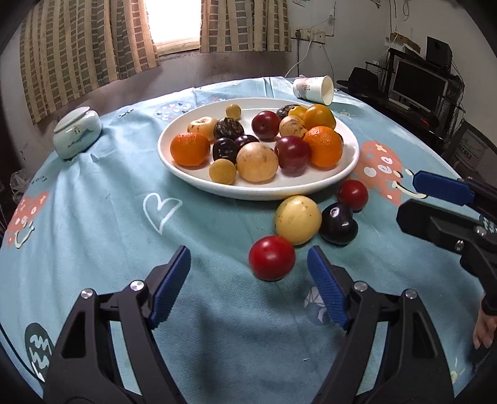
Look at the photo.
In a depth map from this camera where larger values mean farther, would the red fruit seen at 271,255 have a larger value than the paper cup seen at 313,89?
No
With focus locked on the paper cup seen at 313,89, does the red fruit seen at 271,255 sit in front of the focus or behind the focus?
In front of the focus
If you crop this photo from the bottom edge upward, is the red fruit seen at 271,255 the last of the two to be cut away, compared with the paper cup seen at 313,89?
No
